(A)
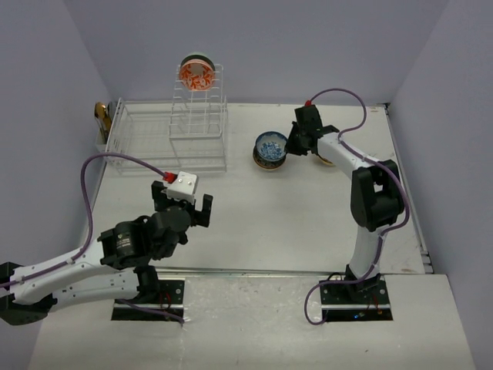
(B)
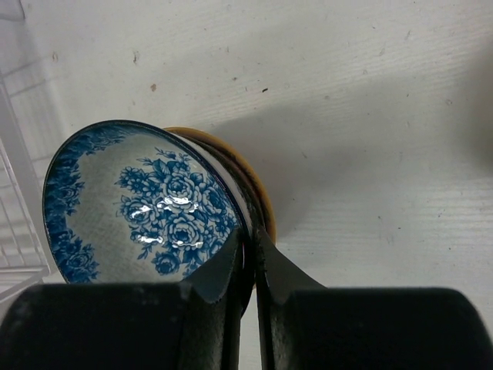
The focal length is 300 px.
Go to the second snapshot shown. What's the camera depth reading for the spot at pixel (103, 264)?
7 inches, roughly.
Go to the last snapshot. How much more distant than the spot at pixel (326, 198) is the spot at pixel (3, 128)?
About 4 inches.
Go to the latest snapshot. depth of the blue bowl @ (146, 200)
Its depth is about 8 inches.
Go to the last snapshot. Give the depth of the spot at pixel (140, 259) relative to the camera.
It's about 8 inches away.
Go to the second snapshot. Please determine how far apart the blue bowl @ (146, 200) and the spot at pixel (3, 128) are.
It's about 9 inches.
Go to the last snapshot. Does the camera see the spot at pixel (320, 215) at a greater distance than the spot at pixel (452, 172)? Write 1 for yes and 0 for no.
1
